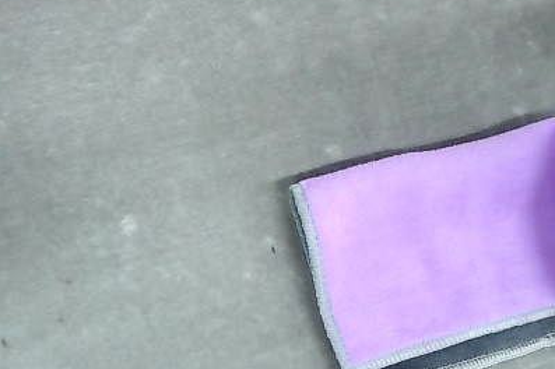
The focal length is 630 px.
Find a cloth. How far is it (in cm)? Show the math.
Pixel: (460, 259)
Edge pixels: (472, 141), (529, 351)
Apparent size = sqrt((529 - 472)^2 + (351 - 141)^2) = 218 px
Real size ≈ 13.0 cm
Depth = focal length * real size / apparent size = 630 * 13.0 / 218 = 37.6 cm
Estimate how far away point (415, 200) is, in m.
0.36
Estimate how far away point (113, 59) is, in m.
0.35
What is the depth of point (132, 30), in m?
0.36
